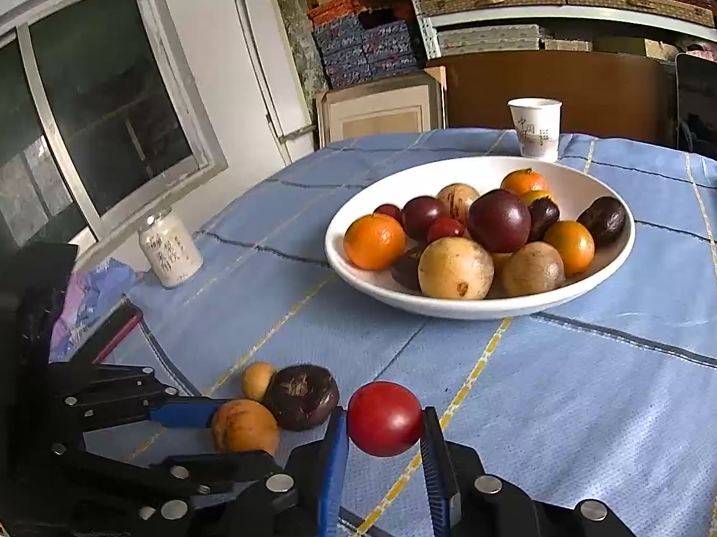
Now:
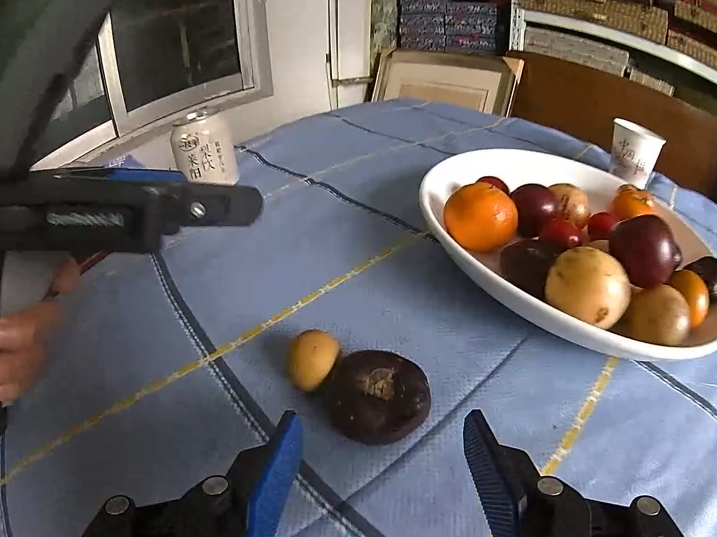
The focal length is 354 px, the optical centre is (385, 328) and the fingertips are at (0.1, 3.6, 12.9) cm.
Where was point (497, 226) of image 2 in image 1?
[381, 246]
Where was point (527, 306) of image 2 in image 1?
[406, 303]
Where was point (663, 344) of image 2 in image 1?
[534, 293]
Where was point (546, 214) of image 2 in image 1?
[430, 219]
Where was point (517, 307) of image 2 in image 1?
[402, 305]
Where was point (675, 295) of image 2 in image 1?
[539, 248]
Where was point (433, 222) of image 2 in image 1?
[332, 259]
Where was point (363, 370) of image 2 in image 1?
[286, 380]
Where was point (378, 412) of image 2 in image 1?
[297, 405]
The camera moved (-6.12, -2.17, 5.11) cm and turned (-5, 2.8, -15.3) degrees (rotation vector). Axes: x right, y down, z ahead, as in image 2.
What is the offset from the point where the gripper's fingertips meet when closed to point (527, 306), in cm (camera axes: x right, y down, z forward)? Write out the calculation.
Same point in image 1: (406, 303)
Lens distortion: too large to triangulate
Depth by eye ≈ 15.5 cm
Right of the camera ≈ 6.6 cm
Down from the camera ≈ -1.0 cm
From the fingertips = (right, down, depth) − fingertips = (6.6, -1.0, 15.5) − (0.1, 3.6, 12.9) = (6.5, -4.6, 2.6) cm
Between the fingers? no
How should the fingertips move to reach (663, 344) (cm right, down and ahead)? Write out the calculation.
Same point in image 1: (534, 293)
Lens distortion: too large to triangulate
Depth by eye ≈ 13.9 cm
Right of the camera ≈ 14.2 cm
Down from the camera ≈ 0.8 cm
From the fingertips = (right, down, depth) − fingertips = (14.2, 0.8, 13.9) − (0.1, 3.6, 12.9) = (14.1, -2.8, 1.0) cm
Between the fingers? no
